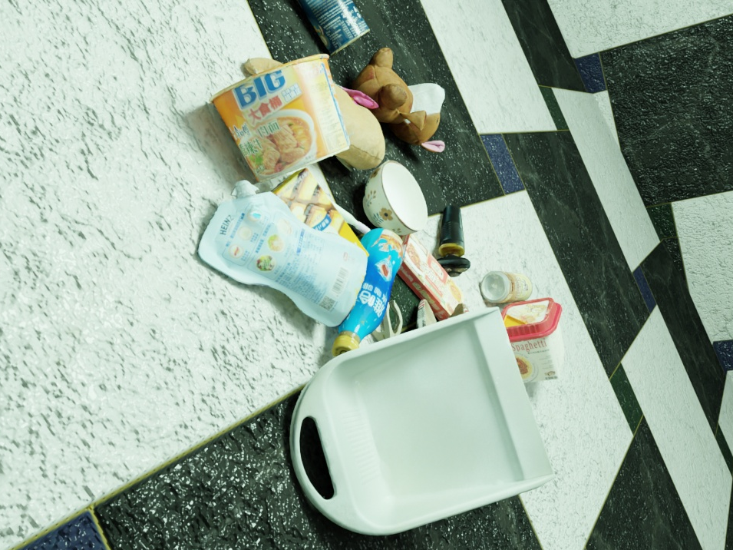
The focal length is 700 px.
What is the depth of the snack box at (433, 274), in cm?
110.9
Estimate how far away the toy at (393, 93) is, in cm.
117.4
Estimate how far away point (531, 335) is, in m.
1.22
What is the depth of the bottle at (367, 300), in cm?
91.3
